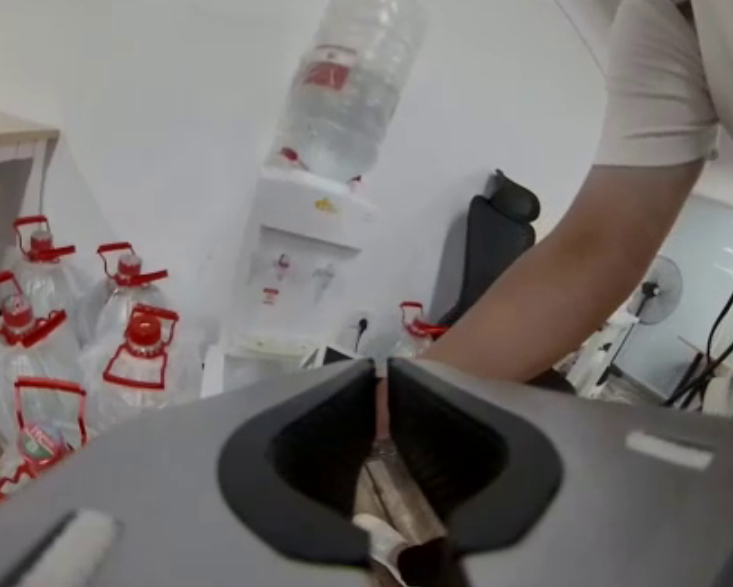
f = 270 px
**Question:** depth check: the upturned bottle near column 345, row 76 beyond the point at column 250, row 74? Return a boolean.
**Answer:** False

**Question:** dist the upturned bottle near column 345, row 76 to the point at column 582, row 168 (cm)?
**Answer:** 156.2cm

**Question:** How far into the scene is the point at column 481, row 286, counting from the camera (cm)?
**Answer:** 103.6cm

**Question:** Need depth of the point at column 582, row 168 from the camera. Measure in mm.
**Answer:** 1232mm

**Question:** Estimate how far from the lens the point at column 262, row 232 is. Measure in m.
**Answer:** 0.527m

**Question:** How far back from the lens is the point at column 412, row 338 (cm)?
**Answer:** 93.2cm

